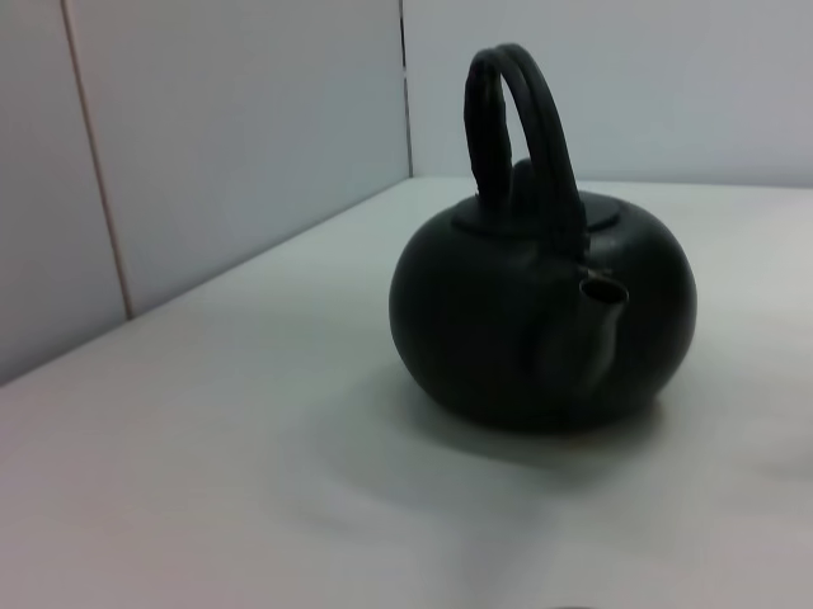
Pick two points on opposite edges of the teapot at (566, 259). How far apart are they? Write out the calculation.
Physical span ≈ 11.6 cm
Edge pixels: (440, 213), (695, 306)
Apparent span = sqrt((695 - 440)^2 + (306 - 213)^2) = 271 px
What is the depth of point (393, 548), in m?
0.275
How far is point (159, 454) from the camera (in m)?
0.346
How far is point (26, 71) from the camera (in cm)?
41.7
